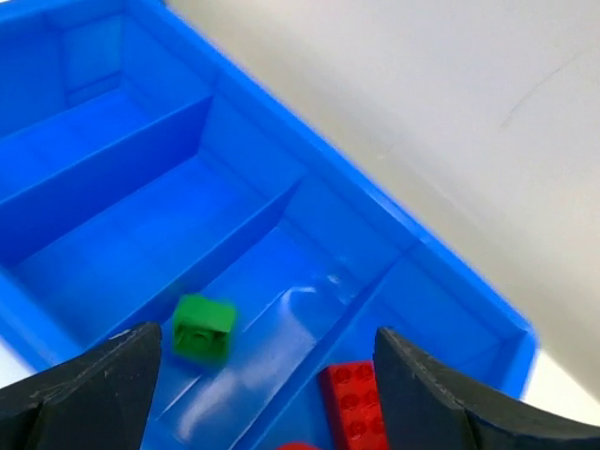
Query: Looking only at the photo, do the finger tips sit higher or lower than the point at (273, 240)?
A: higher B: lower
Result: B
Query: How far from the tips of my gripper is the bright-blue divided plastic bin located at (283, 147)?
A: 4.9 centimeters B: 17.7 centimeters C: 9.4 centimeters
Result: B
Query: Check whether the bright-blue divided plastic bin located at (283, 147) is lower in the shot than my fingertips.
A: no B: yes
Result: A
